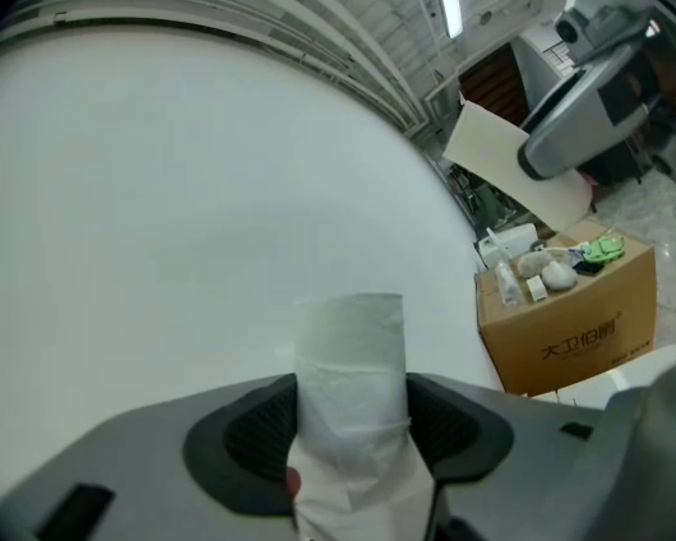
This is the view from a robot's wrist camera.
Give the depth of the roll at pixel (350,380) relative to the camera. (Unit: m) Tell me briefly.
The depth is 0.073 meters.

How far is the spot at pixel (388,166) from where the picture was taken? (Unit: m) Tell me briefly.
About 0.785 meters from the camera.

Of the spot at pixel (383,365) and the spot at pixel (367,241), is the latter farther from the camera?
yes

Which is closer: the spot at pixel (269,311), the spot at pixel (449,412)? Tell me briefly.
The closer one is the spot at pixel (449,412).

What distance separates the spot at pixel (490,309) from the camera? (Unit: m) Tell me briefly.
Its depth is about 0.654 meters.

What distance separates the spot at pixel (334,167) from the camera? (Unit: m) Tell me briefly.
0.440 meters.

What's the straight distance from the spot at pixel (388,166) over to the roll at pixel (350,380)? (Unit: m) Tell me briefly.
Best guess: 0.904 meters.

